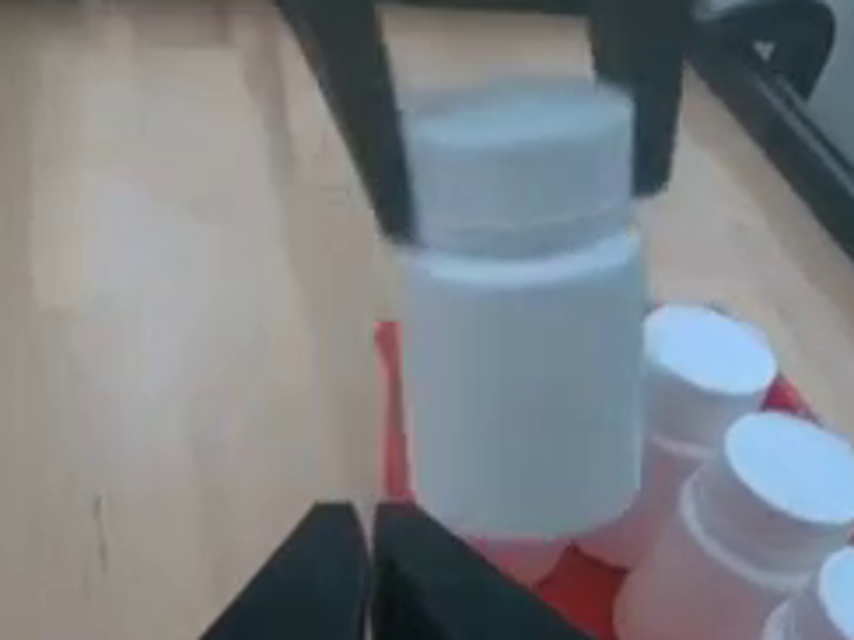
Q: Can you estimate how wide the white cap seen at (523, 145) actually is in inches? Digits only.
A: 1.3
Q: I'd like the distance from the camera to the white cap seen at (523, 145). Answer in inches. Digits only.
A: 6.4
